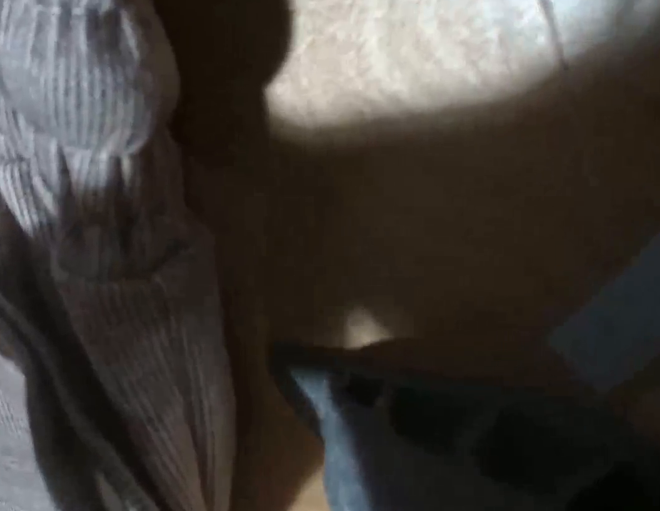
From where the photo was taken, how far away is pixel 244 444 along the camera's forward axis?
131 mm

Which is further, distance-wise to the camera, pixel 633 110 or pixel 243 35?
pixel 243 35

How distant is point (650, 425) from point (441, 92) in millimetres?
50

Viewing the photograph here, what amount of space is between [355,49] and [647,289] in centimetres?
4.7

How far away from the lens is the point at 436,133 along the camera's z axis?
8.3cm

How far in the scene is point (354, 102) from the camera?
87 millimetres

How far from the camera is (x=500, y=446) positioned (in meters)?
0.08

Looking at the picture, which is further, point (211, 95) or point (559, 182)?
point (211, 95)

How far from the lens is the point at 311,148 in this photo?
9.4 cm

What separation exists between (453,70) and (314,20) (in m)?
0.02

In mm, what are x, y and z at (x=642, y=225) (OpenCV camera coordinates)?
(36, -3, 76)

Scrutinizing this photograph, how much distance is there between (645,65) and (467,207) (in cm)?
2.7

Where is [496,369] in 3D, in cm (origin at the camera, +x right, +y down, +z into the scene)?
(2.3, 1.6, 9.3)

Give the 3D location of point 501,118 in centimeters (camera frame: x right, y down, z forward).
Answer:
(2.1, -1.6, 7.9)

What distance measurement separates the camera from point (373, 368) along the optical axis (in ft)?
0.32

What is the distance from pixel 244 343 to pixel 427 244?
0.04 metres

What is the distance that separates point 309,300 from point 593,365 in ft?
0.14

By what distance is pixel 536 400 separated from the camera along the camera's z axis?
0.277ft

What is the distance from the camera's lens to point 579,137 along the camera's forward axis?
7.5 cm

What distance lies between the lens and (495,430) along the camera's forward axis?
0.08 metres
